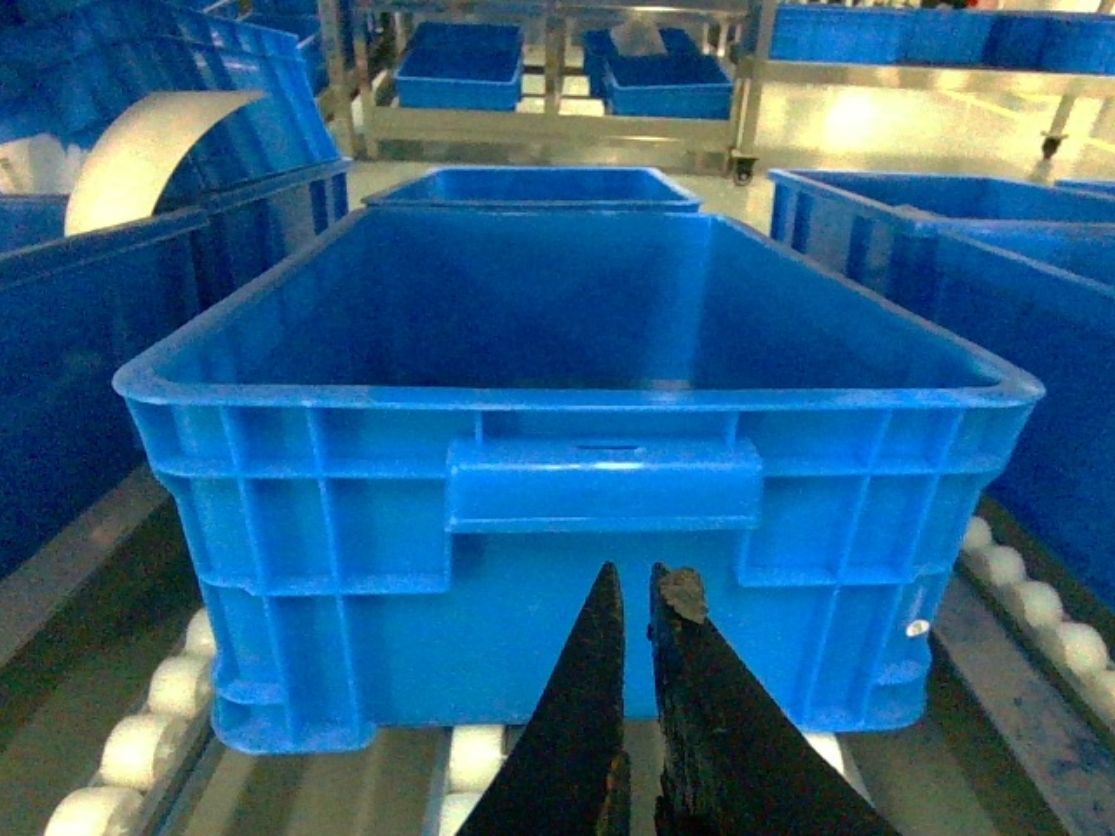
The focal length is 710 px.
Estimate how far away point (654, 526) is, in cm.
23.3
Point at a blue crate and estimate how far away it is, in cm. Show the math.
Location: (405, 439)
Endpoints: (168, 486), (1009, 452)
Size in pixels = sqrt((1009 - 168)**2 + (486 - 452)**2) = 842 px
Physical size ~ 29.7 cm
Distance = focal length * physical size / size in pixels = 710 * 29.7 / 842 = 25.0 cm
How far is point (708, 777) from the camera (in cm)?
6.5
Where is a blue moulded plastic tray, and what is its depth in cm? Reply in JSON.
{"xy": [87, 300], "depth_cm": 44.6}
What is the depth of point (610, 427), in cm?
23.2
